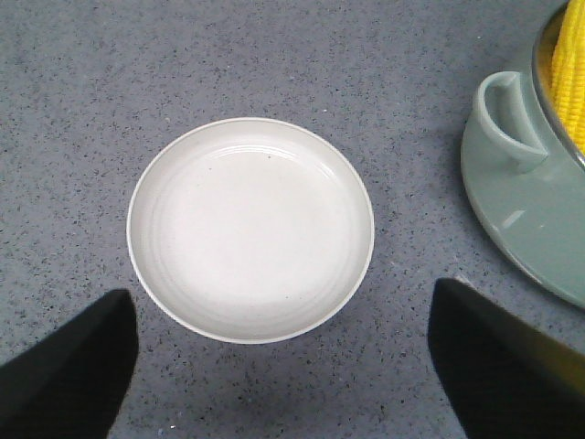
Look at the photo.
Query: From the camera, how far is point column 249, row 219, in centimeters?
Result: 37.7 centimeters.
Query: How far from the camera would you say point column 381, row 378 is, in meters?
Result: 0.337 meters.
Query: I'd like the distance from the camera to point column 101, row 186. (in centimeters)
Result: 39.3 centimeters.
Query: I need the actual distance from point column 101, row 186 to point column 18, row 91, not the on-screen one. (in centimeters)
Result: 13.7 centimeters.
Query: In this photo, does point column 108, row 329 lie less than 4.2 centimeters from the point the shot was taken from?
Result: No.
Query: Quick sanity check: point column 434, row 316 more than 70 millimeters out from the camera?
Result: Yes.
